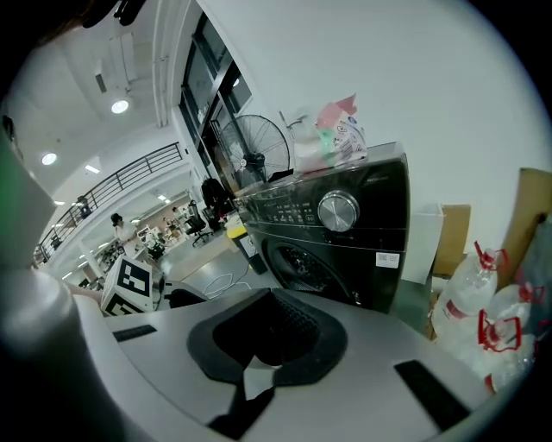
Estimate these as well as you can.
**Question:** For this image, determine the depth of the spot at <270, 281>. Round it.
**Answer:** 4 ft.

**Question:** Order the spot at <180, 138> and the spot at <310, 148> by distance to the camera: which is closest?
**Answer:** The spot at <310, 148>.

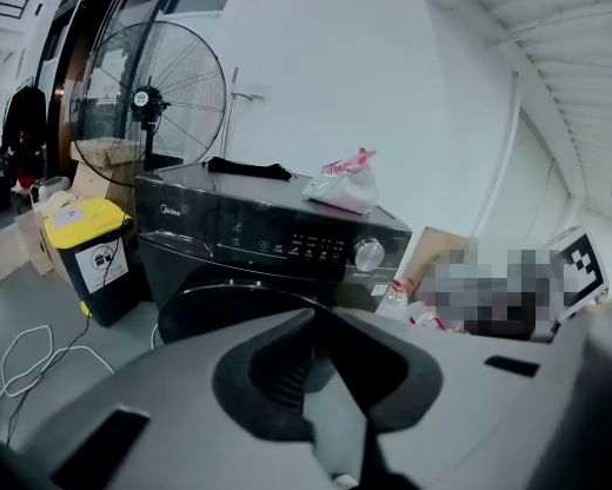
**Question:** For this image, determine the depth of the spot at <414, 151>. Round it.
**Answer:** 3 ft.

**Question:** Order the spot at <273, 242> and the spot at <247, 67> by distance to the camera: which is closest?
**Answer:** The spot at <273, 242>.

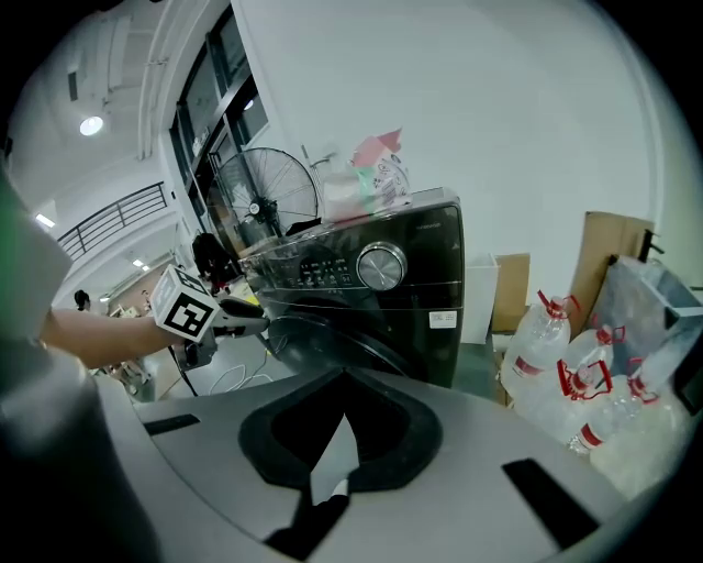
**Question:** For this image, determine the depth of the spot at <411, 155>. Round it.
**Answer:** 2 ft.

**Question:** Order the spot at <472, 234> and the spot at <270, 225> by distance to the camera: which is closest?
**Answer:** The spot at <472, 234>.

